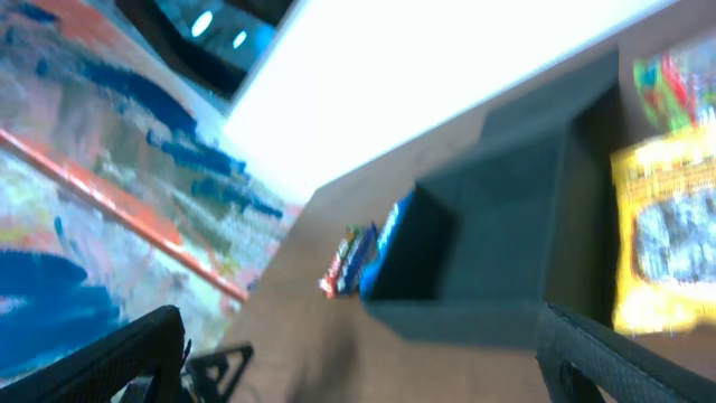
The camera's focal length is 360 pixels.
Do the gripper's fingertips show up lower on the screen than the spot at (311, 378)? no
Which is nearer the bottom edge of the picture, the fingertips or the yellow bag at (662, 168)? the fingertips
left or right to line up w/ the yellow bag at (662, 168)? right
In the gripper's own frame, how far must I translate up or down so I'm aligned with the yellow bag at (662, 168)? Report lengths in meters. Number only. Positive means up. -0.024
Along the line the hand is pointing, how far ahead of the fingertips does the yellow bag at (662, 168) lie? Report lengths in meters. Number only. 0.199
